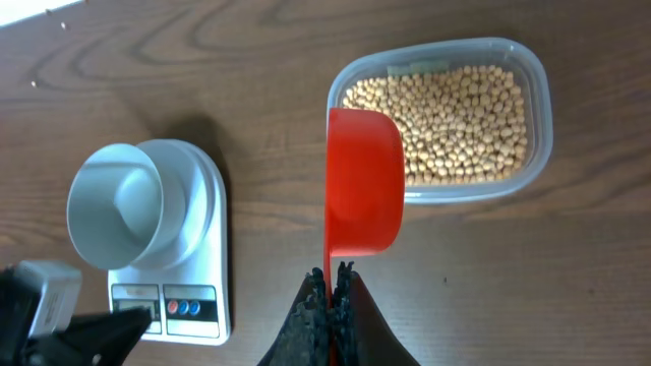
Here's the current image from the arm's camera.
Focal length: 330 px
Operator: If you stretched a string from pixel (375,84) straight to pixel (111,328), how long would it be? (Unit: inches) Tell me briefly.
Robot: Straight-line distance, pixel (375,84) to pixel (111,328): 11.9 in.
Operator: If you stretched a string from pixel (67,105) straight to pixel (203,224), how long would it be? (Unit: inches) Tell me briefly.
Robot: Straight-line distance, pixel (67,105) to pixel (203,224): 12.3 in.
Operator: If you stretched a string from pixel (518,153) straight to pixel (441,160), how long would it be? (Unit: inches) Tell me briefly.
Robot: Straight-line distance, pixel (518,153) to pixel (441,160): 2.1 in.
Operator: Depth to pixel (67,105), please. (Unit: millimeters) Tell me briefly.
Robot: The distance from the camera to pixel (67,105) is 466 mm.
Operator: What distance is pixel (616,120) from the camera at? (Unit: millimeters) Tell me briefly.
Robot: The z-distance from the camera to pixel (616,120) is 272 mm.
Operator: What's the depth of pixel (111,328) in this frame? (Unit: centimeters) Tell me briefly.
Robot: In this image, the depth of pixel (111,328) is roughly 27.5 cm.
